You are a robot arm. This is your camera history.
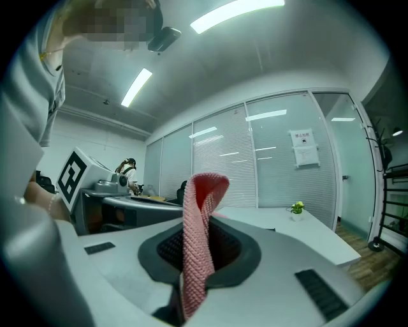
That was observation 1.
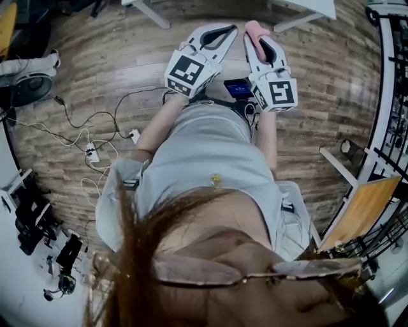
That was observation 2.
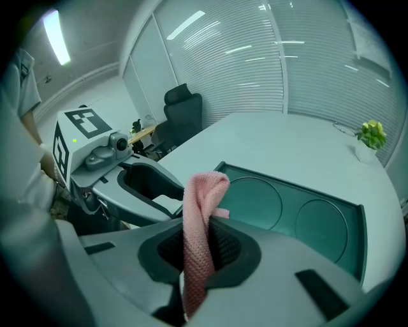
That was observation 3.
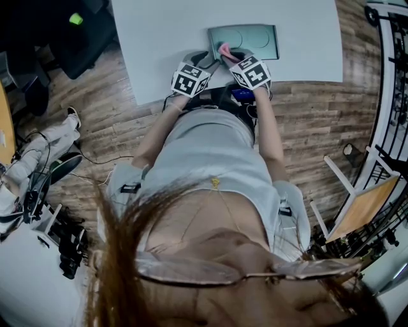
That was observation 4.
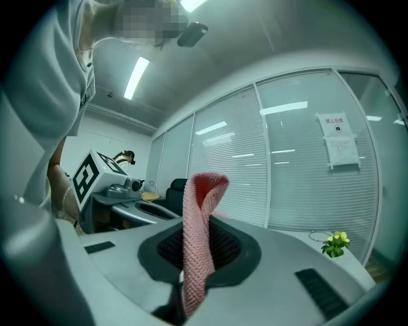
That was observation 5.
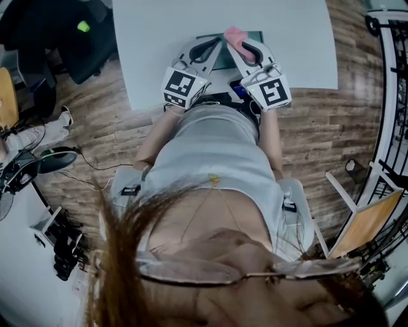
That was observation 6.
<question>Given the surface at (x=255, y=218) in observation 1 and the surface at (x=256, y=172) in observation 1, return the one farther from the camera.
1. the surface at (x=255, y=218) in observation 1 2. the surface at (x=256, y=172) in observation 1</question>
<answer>2.</answer>
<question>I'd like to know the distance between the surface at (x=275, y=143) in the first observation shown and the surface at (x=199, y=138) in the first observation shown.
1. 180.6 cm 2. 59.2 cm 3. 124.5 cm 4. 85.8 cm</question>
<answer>3.</answer>
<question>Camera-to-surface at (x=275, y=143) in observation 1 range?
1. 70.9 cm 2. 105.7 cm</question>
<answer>2.</answer>
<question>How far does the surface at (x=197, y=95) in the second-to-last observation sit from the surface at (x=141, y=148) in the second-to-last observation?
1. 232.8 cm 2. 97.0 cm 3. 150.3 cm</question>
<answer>1.</answer>
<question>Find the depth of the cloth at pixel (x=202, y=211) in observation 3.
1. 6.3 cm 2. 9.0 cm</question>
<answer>2.</answer>
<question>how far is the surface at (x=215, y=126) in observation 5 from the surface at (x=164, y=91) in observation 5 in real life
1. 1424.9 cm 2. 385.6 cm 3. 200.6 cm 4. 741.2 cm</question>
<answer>3.</answer>
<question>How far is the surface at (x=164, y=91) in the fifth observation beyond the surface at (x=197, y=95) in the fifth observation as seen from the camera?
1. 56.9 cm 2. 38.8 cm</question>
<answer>2.</answer>
